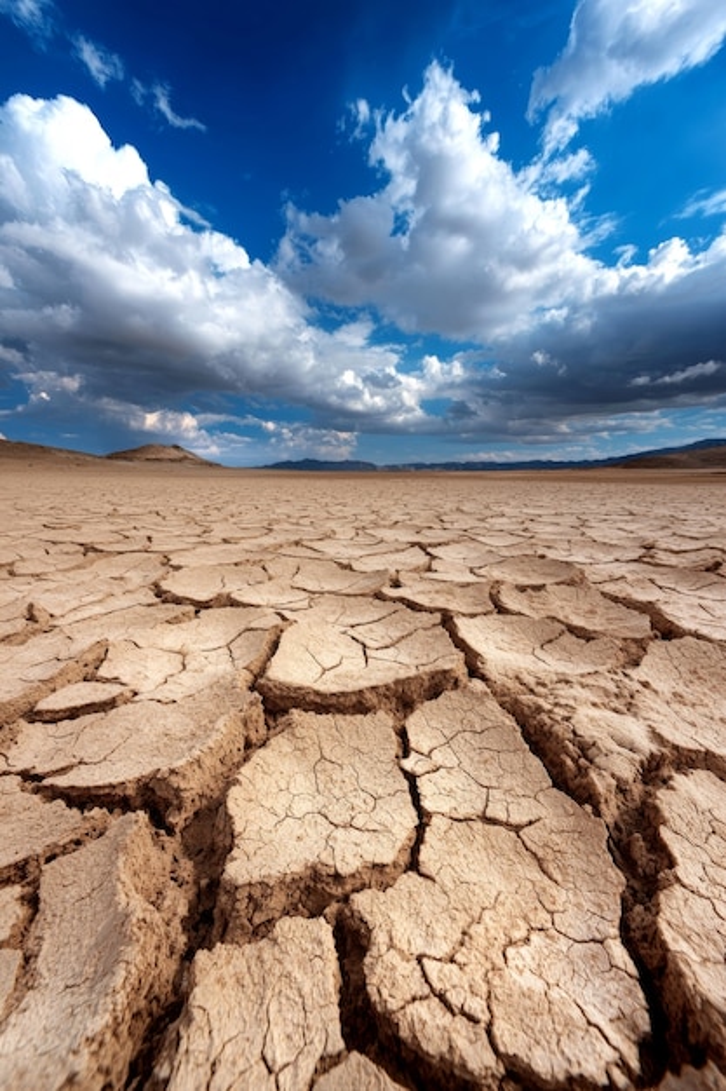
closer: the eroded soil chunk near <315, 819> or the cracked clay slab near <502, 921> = cracked clay slab
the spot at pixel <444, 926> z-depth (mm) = 714
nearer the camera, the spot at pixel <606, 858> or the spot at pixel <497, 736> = spot at pixel <606, 858>
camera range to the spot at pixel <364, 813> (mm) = 885
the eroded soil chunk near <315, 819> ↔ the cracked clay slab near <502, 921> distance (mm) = 306
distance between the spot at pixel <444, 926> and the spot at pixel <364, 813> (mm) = 210
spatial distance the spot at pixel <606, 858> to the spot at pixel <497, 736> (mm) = 285
